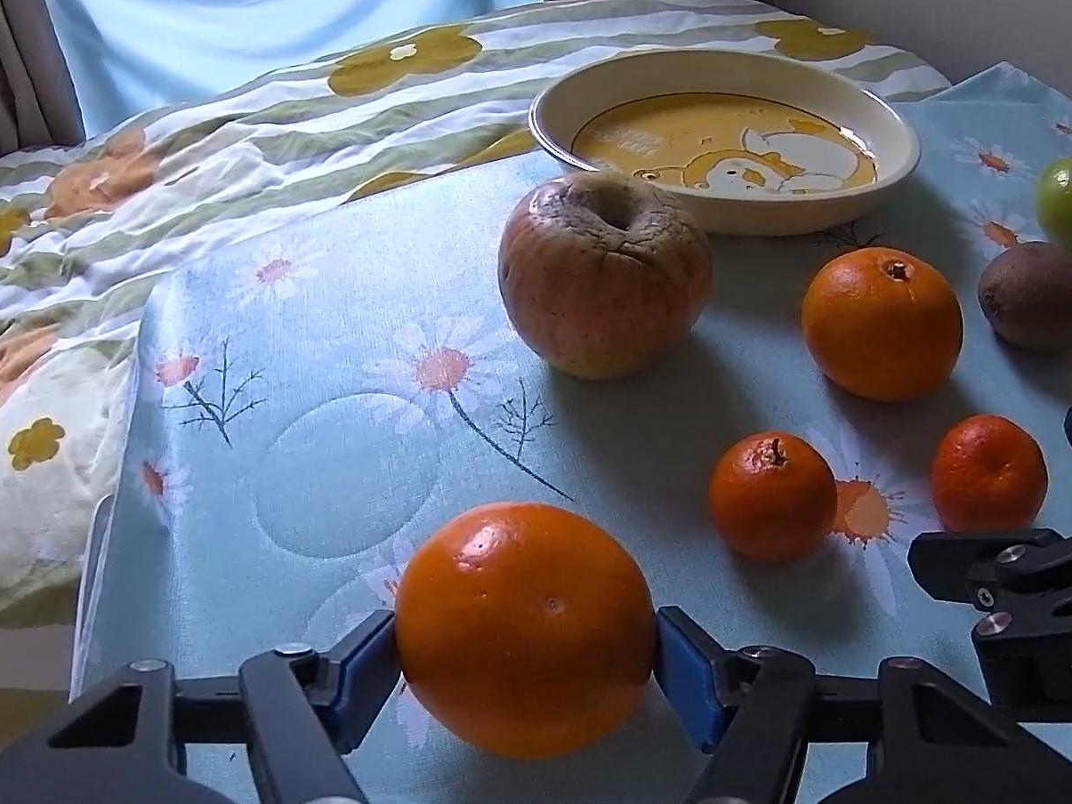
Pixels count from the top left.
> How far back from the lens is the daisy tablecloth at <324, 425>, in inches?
9.4 inches
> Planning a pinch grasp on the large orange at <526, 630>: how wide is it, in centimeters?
5.3 centimeters
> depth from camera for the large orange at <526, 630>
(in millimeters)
125 millimeters
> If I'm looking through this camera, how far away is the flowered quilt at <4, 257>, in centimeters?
77.2 centimeters
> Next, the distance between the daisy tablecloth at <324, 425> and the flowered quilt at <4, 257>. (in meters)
0.985 meters
